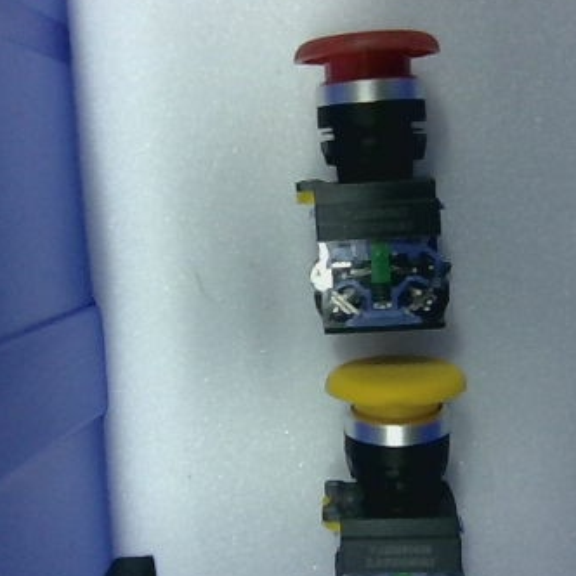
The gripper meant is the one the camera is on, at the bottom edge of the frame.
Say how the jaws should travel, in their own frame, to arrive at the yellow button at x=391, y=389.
Left: 0.1 centimetres, then up: 2.3 centimetres, then forward: 5.9 centimetres.
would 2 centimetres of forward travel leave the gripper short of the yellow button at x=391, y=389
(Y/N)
Y.
